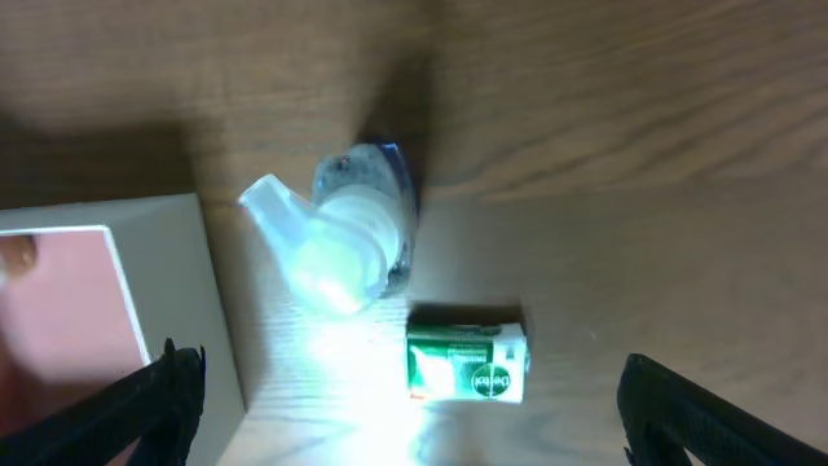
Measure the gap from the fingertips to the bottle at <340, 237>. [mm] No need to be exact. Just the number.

62

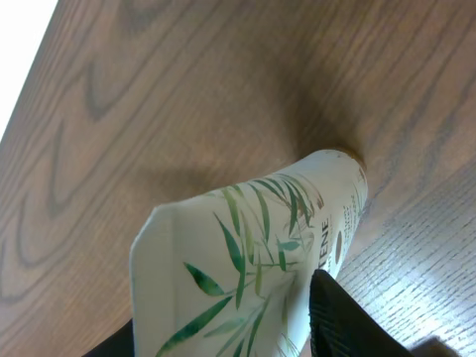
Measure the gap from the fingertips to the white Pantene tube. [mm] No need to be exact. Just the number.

39

